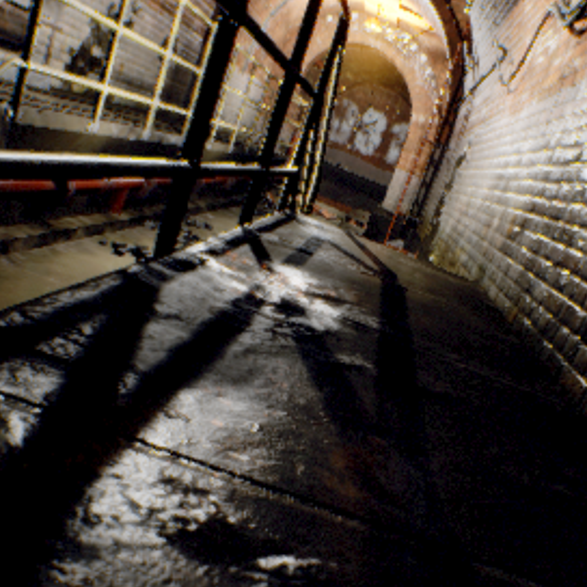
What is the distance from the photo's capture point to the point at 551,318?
2.77 m

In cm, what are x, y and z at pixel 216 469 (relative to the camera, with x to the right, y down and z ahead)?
(-11, 25, 97)

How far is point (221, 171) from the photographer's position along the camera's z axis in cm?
250

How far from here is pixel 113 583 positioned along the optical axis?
677 millimetres

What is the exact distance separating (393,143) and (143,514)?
33585mm

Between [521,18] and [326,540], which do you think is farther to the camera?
[521,18]

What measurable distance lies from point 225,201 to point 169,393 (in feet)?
34.9

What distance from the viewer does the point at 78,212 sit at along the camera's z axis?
6616 mm

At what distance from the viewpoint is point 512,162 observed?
5120 millimetres

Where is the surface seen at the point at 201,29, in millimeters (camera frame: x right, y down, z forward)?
(-1419, -4267, 12367)

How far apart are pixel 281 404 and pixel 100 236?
573cm

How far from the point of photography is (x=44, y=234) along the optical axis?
18.5 ft

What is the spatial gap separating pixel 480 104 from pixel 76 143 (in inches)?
206

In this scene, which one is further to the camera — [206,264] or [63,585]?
[206,264]

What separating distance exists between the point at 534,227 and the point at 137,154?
194 inches

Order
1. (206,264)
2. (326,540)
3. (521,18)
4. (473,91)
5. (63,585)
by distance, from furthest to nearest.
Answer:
(473,91)
(521,18)
(206,264)
(326,540)
(63,585)

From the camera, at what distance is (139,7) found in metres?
9.65

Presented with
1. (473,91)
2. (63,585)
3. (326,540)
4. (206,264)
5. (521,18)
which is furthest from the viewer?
(473,91)

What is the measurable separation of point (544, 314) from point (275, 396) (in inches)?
75.7

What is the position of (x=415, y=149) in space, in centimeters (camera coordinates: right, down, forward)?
(328, -368, 1851)

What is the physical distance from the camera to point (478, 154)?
748cm

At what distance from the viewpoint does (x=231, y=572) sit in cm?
75

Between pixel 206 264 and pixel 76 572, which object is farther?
pixel 206 264
